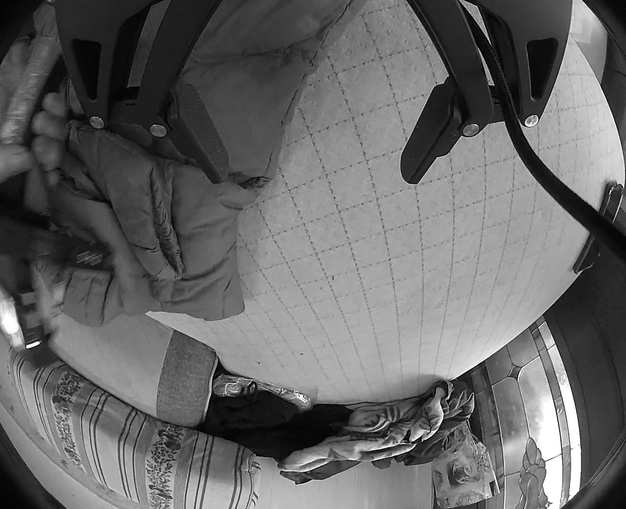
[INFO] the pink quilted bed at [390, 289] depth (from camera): 264 mm
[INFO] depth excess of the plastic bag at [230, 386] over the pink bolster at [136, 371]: 109 mm
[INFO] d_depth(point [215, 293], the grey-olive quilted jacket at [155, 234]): 66 mm
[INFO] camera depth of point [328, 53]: 126 mm
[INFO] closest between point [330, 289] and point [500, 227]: point [500, 227]
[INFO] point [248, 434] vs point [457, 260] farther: point [248, 434]
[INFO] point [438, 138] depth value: 74 mm
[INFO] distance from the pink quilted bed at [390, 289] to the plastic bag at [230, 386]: 436 mm
